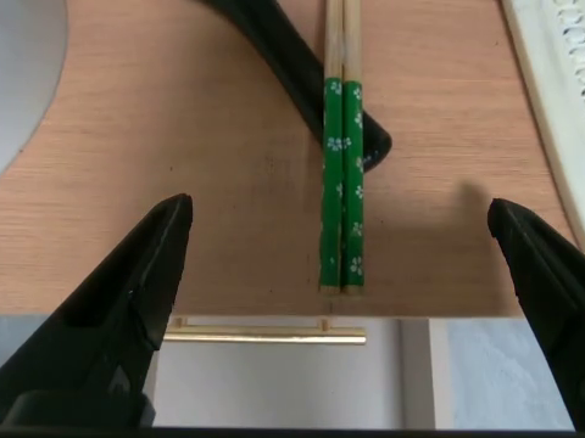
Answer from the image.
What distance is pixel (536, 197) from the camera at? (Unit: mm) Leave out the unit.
140
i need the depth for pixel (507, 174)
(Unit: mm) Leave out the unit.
143
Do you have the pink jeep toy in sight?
No
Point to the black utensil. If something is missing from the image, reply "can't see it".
(279, 67)
